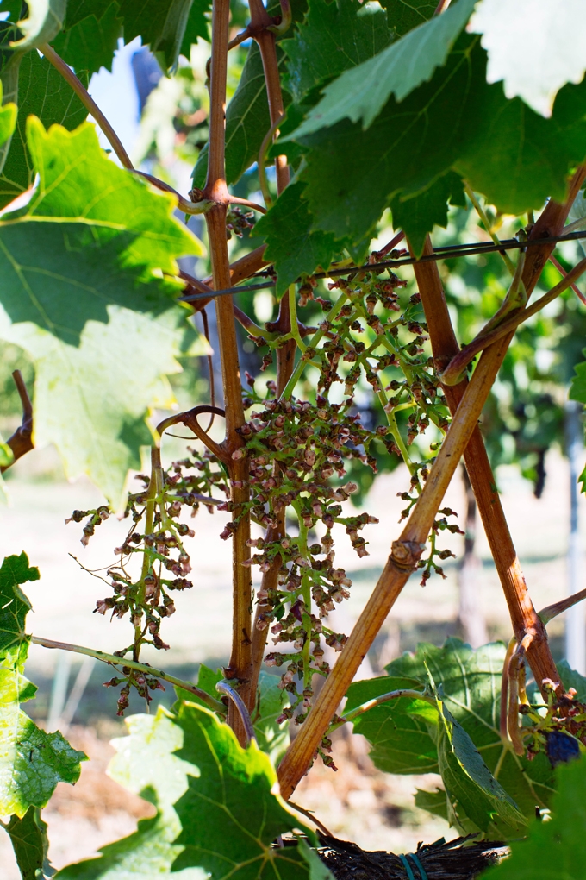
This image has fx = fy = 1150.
distance from camera to the grape cluster located at (x=152, y=554), in cm?
47.2

How far away does the brown vine cane located at (x=394, y=573) sit from the point where this was shot, in cm?
44.2

What's the depth of the grape leaf located at (x=393, y=147) in this frame, in cm?
40.2

what is the distance from camera to the leaf stem located at (x=136, y=667) minus the distance to pixel (x=562, y=113)
Give it in cm.
7.8

Measure how far the grape leaf located at (x=393, y=147) and the brown vine cane located at (x=394, y=573) are from each other. Give it in cm.
15.8

Tell me the distance from the viewpoint to pixel (x=46, y=378). Give it in cm.
39.1

